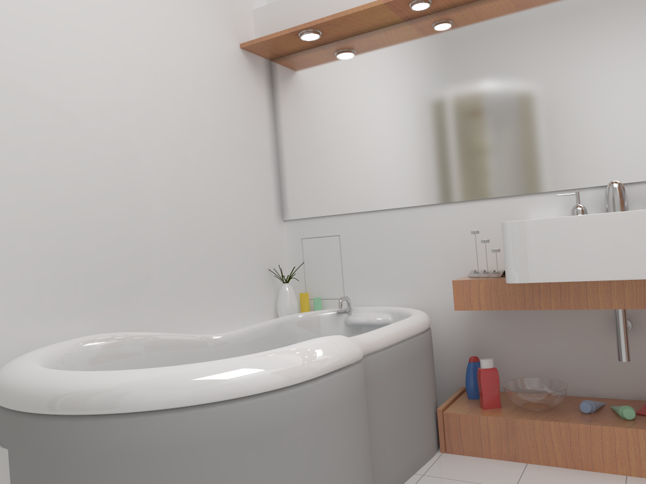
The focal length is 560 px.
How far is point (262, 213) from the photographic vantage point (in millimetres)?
2917

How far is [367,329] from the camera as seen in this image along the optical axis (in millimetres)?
2705

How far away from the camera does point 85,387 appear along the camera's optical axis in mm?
1175

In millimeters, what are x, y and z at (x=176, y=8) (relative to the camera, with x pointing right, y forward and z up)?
(-649, 2475, 1034)

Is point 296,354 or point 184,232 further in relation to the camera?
point 184,232

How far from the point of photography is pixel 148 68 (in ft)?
7.58

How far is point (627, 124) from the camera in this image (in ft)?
7.30

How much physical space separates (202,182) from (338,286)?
0.89 m

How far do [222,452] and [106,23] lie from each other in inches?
67.6

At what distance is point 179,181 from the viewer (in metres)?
2.42

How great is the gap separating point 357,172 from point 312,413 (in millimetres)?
1717

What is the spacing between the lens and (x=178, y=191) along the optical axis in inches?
94.7

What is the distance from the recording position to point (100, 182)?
81.4 inches

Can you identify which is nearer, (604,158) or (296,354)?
(296,354)

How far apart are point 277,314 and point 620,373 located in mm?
1616

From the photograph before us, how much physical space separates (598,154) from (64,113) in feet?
6.75

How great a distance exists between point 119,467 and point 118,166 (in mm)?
1301

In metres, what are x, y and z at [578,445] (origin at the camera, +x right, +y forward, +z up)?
(0.93, 2.04, -0.74)

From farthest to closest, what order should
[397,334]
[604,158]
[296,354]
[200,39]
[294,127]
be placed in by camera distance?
[294,127], [200,39], [604,158], [397,334], [296,354]

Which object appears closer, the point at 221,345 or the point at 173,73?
the point at 221,345

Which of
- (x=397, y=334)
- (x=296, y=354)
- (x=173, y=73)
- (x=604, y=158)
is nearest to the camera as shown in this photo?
(x=296, y=354)

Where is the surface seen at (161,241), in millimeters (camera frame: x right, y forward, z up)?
(-664, 2304, 1)

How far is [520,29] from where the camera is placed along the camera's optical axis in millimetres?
2415
